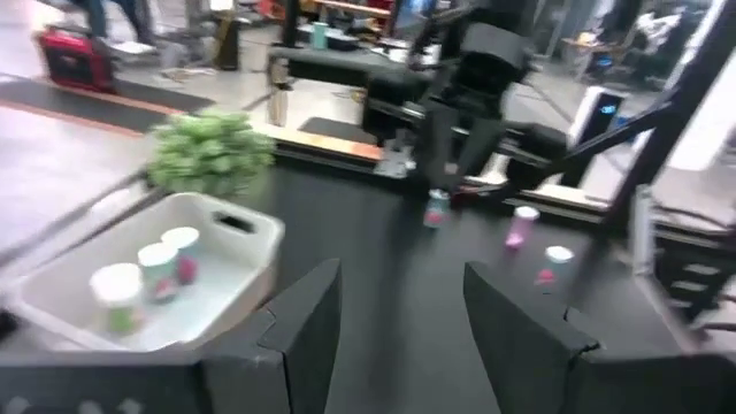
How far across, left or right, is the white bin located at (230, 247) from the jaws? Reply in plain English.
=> The lateral shift required before the jaws line up with the white bin located at (230, 247) is 17.7 centimeters to the left.
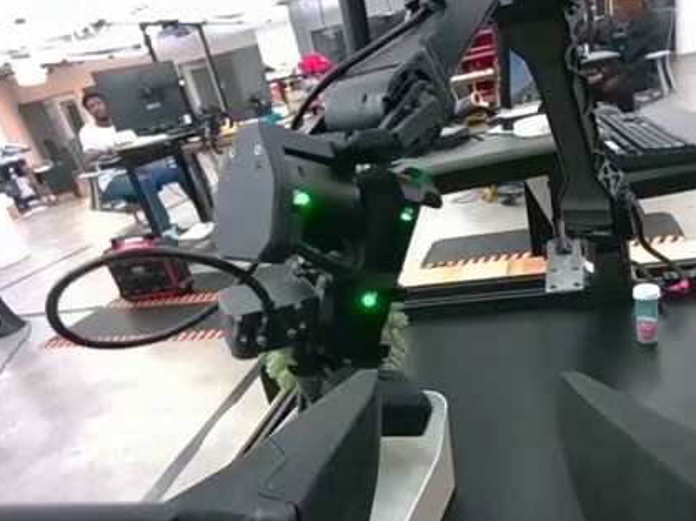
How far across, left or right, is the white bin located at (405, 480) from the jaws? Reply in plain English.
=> The lateral shift required before the jaws line up with the white bin located at (405, 480) is 2.7 centimeters to the left.
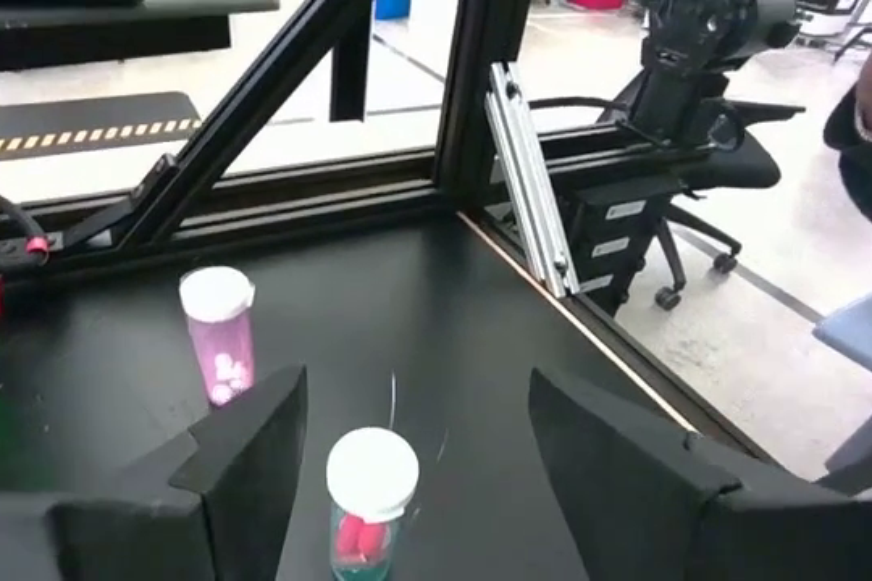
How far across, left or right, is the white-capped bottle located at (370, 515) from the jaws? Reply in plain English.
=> The lateral shift required before the jaws line up with the white-capped bottle located at (370, 515) is 1.1 centimeters to the left.
